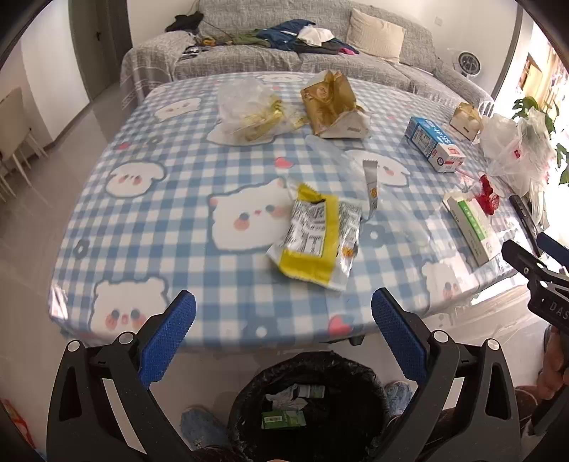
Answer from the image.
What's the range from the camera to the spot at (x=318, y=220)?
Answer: 19.8 centimeters
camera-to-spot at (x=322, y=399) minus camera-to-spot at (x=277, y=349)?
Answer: 27.8 centimeters
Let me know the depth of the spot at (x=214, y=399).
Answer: 46.1 centimeters
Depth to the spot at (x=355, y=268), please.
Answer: 19.3 centimeters
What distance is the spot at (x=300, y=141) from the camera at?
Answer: 28.9 centimeters
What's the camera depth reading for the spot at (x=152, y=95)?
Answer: 39.8 centimeters
